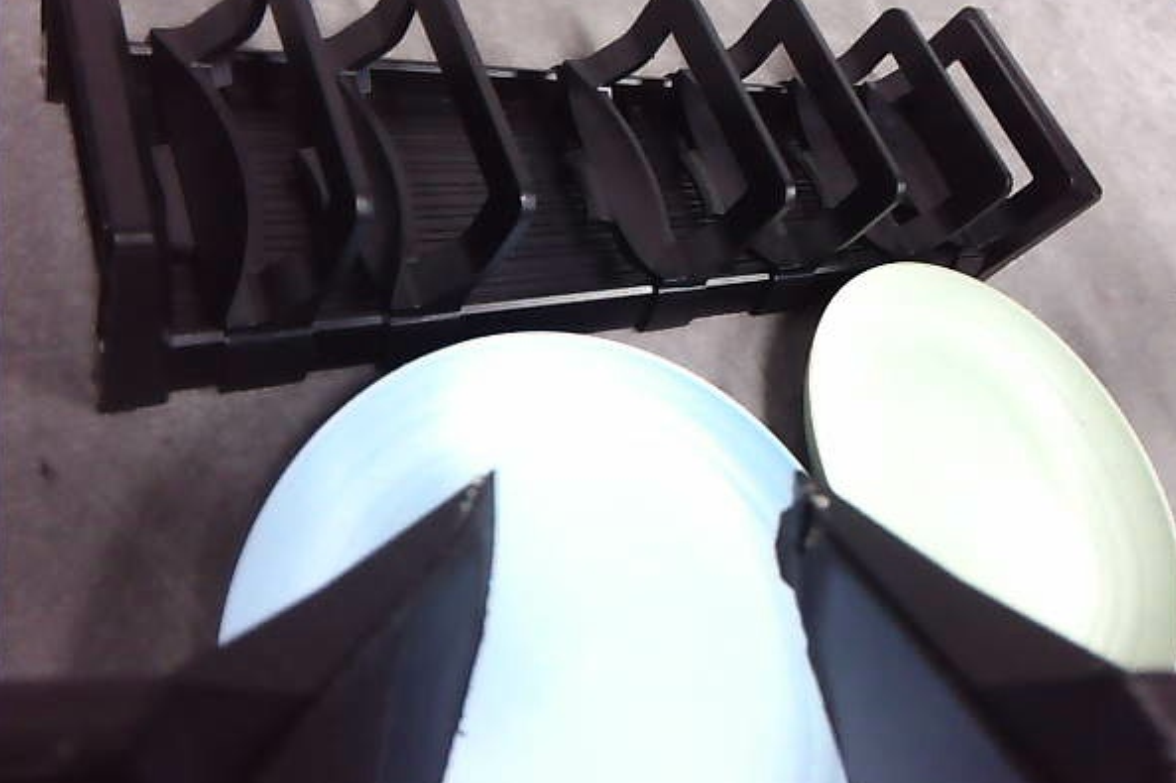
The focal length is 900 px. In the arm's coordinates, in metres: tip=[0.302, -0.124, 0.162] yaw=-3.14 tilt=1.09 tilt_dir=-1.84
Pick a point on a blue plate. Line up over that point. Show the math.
Blue plate: pixel (572, 423)
Where the gripper would land: (382, 770)
Offset right in the image ~ 0.042 m
Offset up in the image ~ 0.108 m
Image right, in the arm's axes = (cos(yaw), sin(yaw)) = (cos(-3.14), sin(-3.14)) = (-1.000, -0.002)
Image up, in the arm's axes = (-sin(yaw), cos(yaw)) = (0.002, -1.000)
Move = offset right * image right + offset up * image up = 0.042 * (-1.000, -0.002) + 0.108 * (0.002, -1.000) = (-0.042, -0.108) m
New position = tip + move = (0.302, -0.124) + (-0.042, -0.108) = (0.260, -0.232) m
Distance to move = sqrt((-0.042)**2 + (-0.108)**2) = 0.116 m
Already lined up (within 0.02 m)? 0.116 >= 0.02, so no
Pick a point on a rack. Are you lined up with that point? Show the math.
Rack: pixel (490, 203)
Where the gripper would land: (382, 770)
Offset right in the image ~ -0.010 m (measured parallel to the ground, though from here the point appears right of the landing spot)
Offset up in the image ~ 0.134 m
Image right, in the arm's axes = (cos(yaw), sin(yaw)) = (cos(-3.14), sin(-3.14)) = (-1.000, -0.002)
Image up, in the arm's axes = (-sin(yaw), cos(yaw)) = (0.002, -1.000)
Move = offset right * image right + offset up * image up = -0.010 * (-1.000, -0.002) + 0.134 * (0.002, -1.000) = (0.010, -0.134) m
New position = tip + move = (0.302, -0.124) + (0.010, -0.134) = (0.312, -0.258) m
Distance to move = sqrt(0.010**2 + (-0.134)**2) = 0.134 m
Lined up (within 0.02 m)? 0.134 >= 0.02, so no
